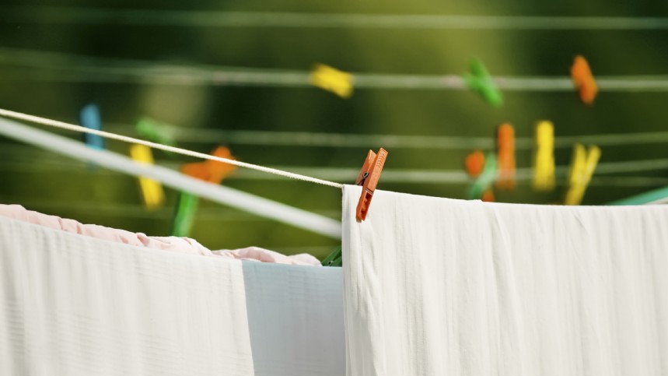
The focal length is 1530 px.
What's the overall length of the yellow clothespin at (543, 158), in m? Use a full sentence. The longest side of the yellow clothespin at (543, 158) is approximately 0.078 metres.
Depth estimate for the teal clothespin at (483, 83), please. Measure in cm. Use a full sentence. In this image, the depth of the teal clothespin at (483, 83) is roughly 170.1 centimetres.
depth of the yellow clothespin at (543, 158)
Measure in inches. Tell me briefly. The depth of the yellow clothespin at (543, 158) is 67.6 inches.
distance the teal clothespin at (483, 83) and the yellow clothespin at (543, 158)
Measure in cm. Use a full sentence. Measured in 3D, the distance from the teal clothespin at (483, 83) to the yellow clothespin at (543, 158) is 10.9 centimetres.
